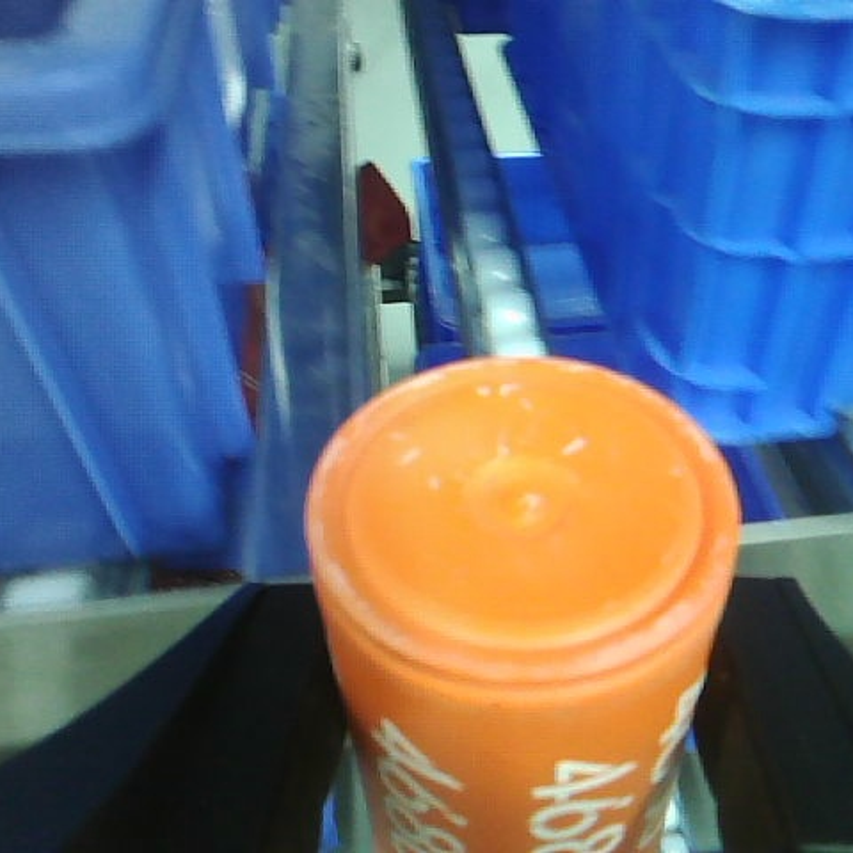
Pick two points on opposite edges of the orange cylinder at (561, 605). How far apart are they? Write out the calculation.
True span ≈ 3.8 cm
Edges: (320, 605), (722, 605)
Span in the image = 722 - 320 = 402 px
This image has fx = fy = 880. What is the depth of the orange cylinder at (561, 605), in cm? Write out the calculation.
Depth = focal length · true span / span in the image = 880 · 3.8 / 402 = 8.3 cm
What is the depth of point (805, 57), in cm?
25.0
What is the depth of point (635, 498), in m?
0.090
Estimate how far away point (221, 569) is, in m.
0.304
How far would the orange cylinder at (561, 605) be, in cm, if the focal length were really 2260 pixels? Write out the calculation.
Depth = focal length · true span / span in the image = 2260 · 3.8 / 402 = 21.4 cm
